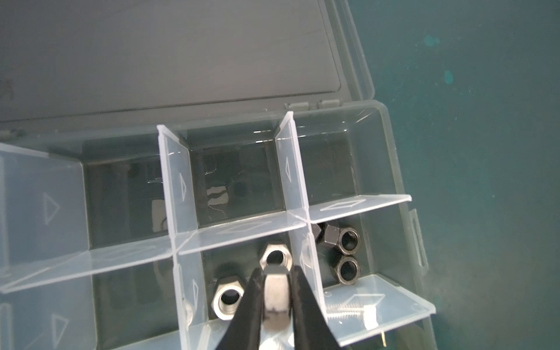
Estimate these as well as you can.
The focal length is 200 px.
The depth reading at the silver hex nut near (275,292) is 7.9 cm.
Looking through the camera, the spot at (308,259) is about 12.0 cm away.
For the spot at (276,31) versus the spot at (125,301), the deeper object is the spot at (276,31).
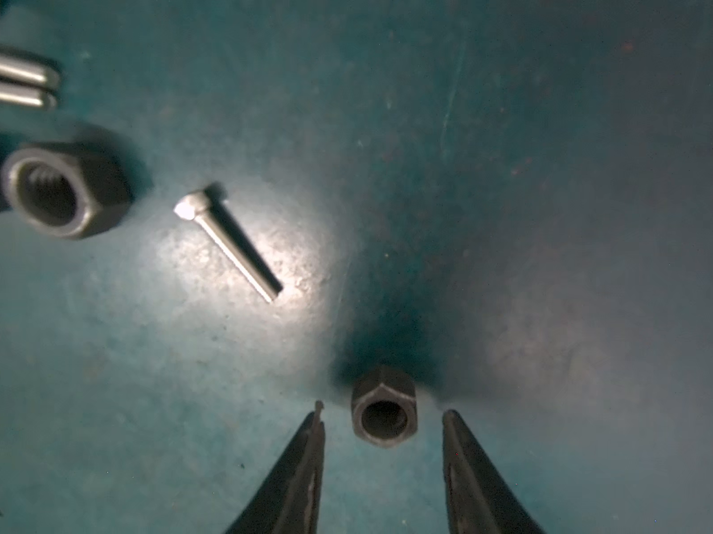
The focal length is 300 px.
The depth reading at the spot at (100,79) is 8.2 cm.
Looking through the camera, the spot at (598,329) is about 9.1 cm away.
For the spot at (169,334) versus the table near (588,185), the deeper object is the spot at (169,334).
